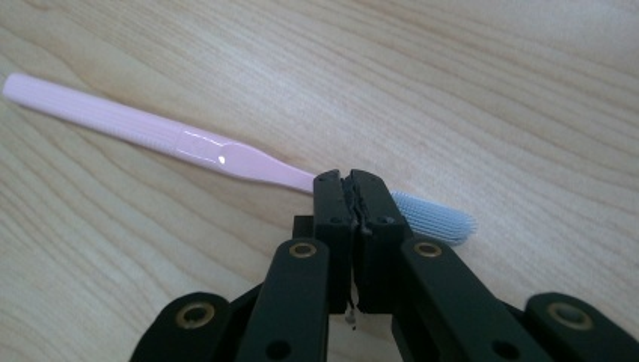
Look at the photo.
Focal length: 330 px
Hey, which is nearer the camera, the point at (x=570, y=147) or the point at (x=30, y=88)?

the point at (x=570, y=147)

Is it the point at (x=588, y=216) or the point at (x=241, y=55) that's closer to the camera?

the point at (x=588, y=216)

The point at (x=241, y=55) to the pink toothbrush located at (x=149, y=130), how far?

0.046 m

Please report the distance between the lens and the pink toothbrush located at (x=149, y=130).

0.127 m

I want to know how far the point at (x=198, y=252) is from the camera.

0.117 m

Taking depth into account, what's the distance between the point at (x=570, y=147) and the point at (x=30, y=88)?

0.209 m

